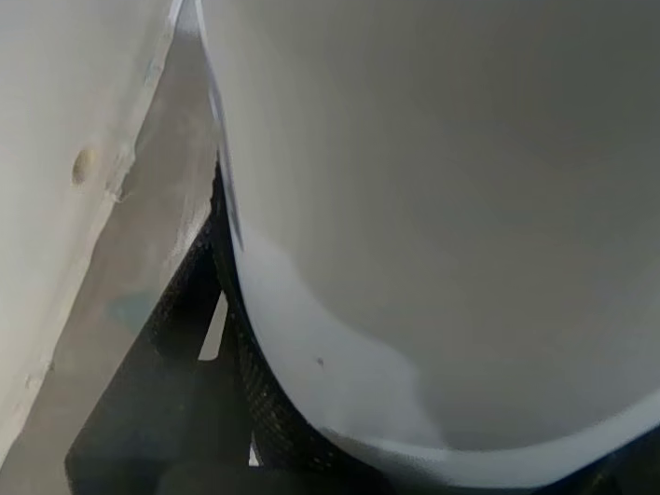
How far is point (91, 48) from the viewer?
0.26 meters

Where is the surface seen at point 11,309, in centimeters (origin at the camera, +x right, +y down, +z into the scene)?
(-14.1, 2.7, 26.6)

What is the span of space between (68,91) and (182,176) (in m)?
0.08

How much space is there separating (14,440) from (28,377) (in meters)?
0.04

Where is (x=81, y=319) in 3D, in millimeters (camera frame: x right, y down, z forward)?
(-128, 36, 309)

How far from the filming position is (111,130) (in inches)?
11.53

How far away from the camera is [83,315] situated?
1.015ft

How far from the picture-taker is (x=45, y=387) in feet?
1.01

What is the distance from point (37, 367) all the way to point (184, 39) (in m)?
0.19

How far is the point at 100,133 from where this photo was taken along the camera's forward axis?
28.5cm

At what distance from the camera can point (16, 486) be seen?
302mm

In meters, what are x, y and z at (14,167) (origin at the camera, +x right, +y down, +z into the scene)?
(-0.125, -0.032, 0.235)

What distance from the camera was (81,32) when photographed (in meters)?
0.25

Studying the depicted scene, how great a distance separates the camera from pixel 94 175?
29.1cm

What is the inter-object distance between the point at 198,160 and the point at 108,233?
6.0cm

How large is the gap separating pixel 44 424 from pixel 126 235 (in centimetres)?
10.3

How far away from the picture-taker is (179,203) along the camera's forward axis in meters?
0.32
